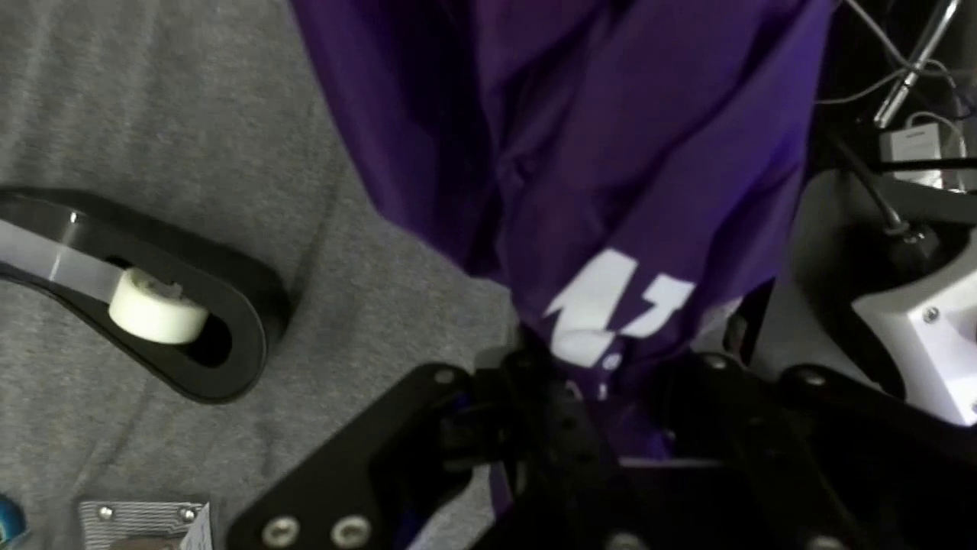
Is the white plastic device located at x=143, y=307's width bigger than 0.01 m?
Yep
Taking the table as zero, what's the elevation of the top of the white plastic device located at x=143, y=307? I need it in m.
0.064
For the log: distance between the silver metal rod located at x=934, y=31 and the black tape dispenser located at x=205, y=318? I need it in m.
0.421
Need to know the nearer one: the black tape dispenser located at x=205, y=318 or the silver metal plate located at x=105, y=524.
black tape dispenser
